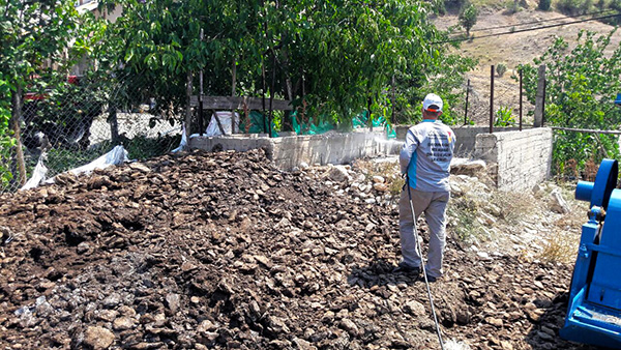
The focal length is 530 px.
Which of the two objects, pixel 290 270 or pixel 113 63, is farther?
pixel 113 63

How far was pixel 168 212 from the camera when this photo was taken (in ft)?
17.4

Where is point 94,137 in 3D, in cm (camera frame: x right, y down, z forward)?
(-296, -52, 724)

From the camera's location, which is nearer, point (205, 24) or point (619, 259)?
point (619, 259)

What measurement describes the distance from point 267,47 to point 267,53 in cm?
61

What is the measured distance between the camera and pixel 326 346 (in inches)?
151

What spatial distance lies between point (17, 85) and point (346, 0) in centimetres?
461

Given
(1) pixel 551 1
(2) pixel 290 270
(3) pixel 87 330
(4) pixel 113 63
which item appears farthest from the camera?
(1) pixel 551 1

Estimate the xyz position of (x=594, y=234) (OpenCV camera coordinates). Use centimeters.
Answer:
(204, 43, 379)

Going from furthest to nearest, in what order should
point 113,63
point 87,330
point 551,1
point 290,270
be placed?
point 551,1
point 113,63
point 290,270
point 87,330

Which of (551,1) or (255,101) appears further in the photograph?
(551,1)

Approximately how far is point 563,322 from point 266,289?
249 cm

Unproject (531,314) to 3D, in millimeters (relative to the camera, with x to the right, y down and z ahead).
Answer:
(1893, 1192, 4527)

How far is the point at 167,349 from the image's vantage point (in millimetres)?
3588

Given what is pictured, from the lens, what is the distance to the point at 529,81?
54.9 ft

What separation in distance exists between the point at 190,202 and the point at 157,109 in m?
2.80

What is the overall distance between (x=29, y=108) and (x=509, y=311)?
596 cm

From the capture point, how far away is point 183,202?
548cm

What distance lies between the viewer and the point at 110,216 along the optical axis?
499 centimetres

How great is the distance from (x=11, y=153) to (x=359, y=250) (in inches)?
166

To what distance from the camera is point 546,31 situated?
4669 cm

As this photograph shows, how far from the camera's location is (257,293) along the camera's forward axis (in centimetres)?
421

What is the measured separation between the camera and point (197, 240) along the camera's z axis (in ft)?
15.7
